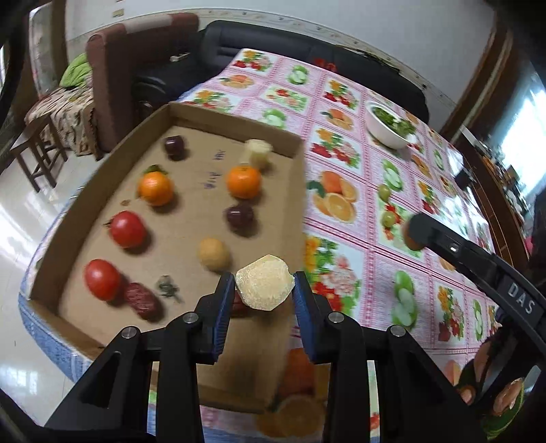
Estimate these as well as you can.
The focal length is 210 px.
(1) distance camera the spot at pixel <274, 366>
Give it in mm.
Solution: 118
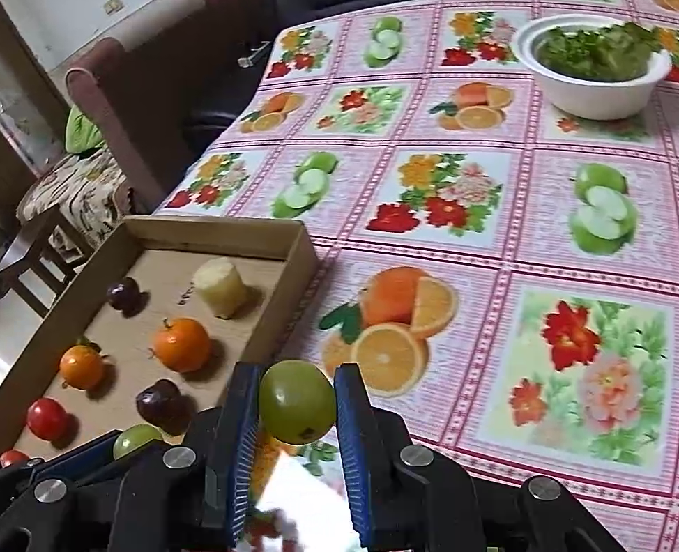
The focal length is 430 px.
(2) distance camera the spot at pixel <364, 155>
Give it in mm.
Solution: 377
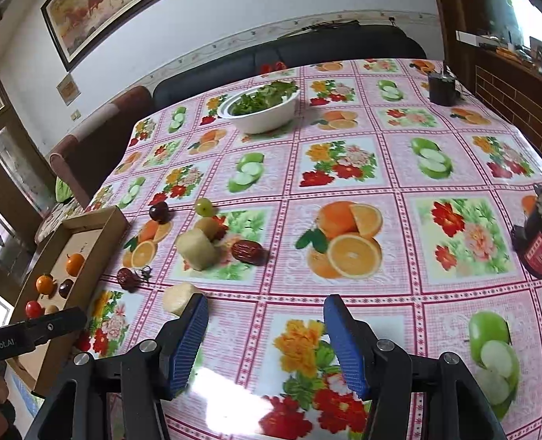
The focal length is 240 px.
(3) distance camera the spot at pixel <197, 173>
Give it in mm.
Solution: 367
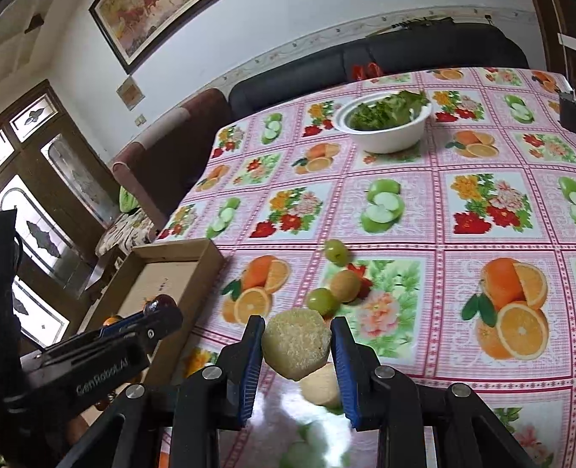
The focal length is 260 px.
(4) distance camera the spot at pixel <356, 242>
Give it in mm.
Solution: 255
